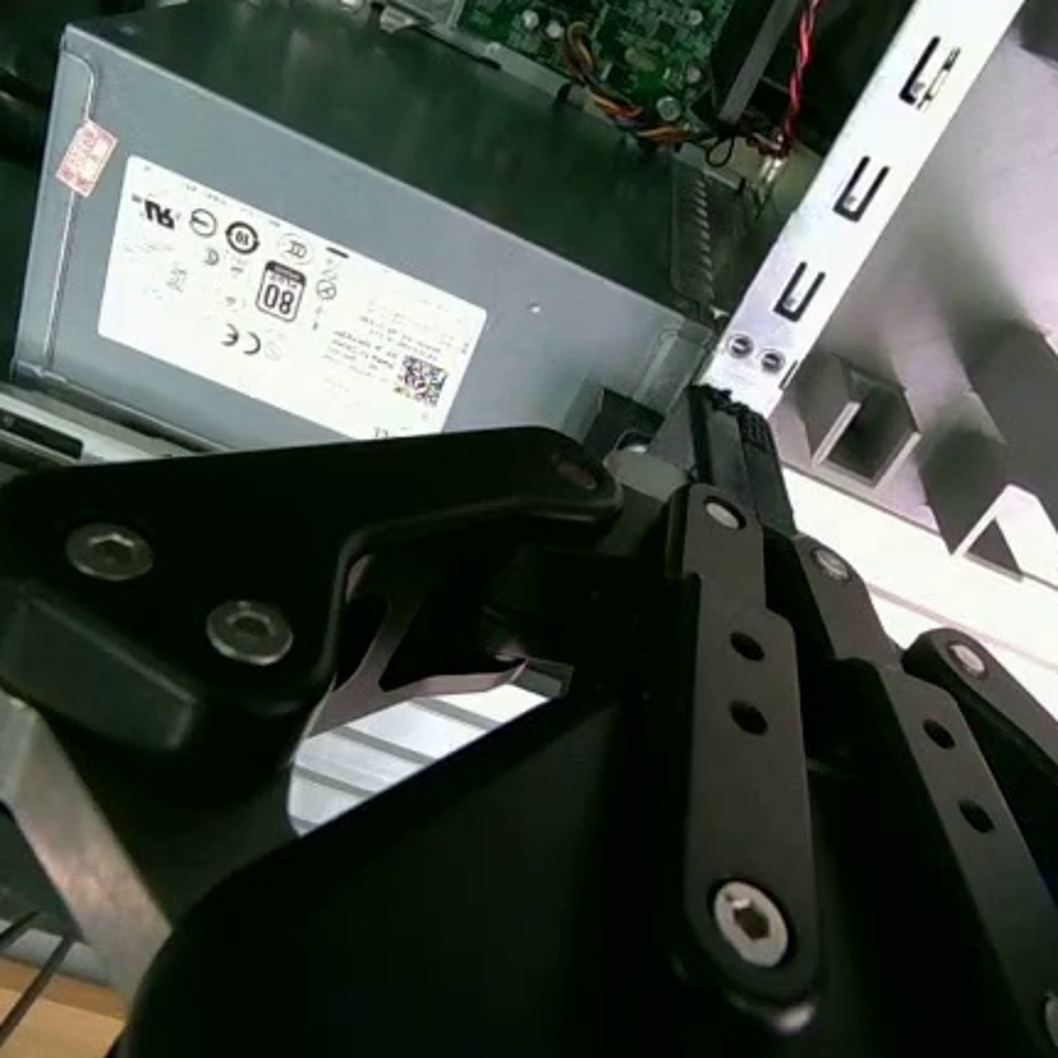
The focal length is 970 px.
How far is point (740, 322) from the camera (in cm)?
19.2
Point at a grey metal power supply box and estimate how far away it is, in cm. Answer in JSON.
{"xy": [317, 231], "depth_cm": 20.0}
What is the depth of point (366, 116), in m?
0.219
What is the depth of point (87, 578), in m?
0.073
